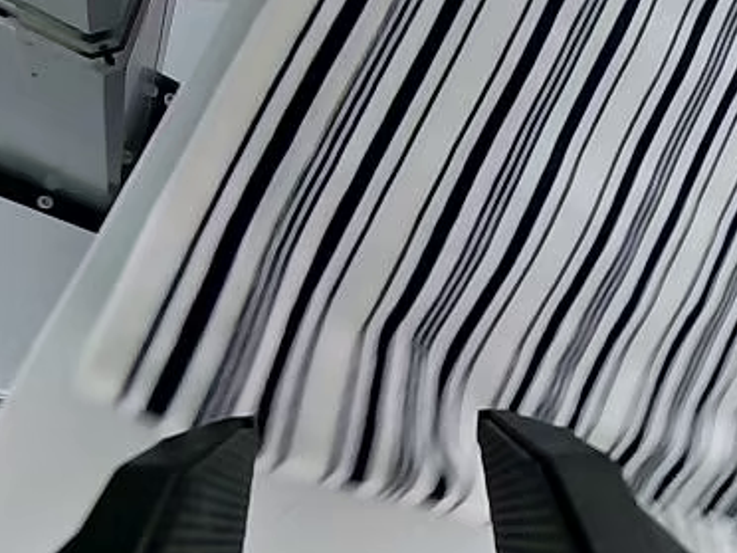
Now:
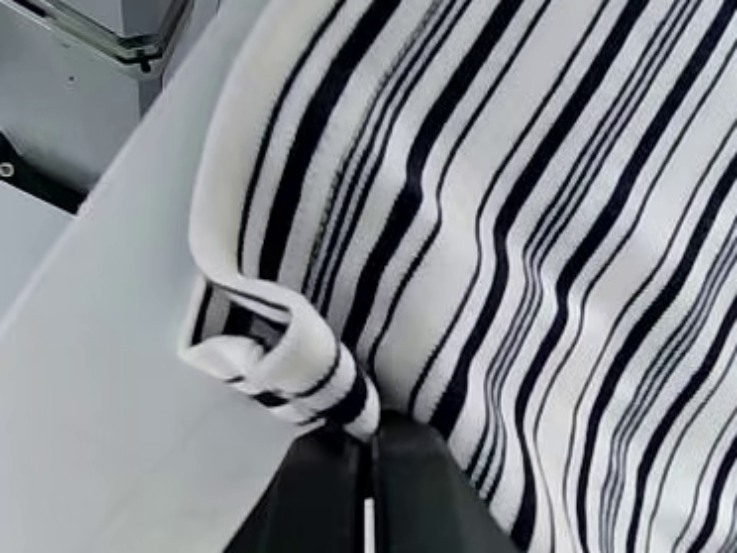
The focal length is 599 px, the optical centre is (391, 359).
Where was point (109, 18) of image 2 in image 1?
[74, 17]
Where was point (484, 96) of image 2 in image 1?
[435, 79]
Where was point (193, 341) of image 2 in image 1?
moved
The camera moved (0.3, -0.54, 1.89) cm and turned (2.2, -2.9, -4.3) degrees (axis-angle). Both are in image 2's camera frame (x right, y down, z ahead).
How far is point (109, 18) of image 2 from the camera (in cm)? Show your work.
Same point in image 1: (74, 17)
Lens distortion: small
With the camera's turn undone = (74, 17) rotated by (-2.2, 2.9, 4.3) degrees = (142, 34)
Disparity in x = 142 - 109 = 33 px
Pixels from centre = 142 - 391 = -249 px
Depth = (focal length * move right - pixels from centre * move ahead) / disparity = (599 * 0.3 - (-249) * 1.89) / 33 = (179.7 - (-470.61)) / 33 = 650.31 / 33 = 19.7 cm
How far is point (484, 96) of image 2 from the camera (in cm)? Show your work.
Same point in image 1: (435, 79)
Lens distortion: small
With the camera's turn undone = (435, 79) rotated by (-2.2, 2.9, 4.3) degrees = (484, 110)
Disparity in y = 110 - 96 = 14 px
Pixels from centre = 110 - 359 = -249 px
Depth = (focal length * move down - pixels from centre * move ahead) / disparity = (599 * (-0.54) - (-249) * 1.89) / 14 = (-323.46 - (-470.61)) / 14 = 147.15 / 14 = 10.5 cm
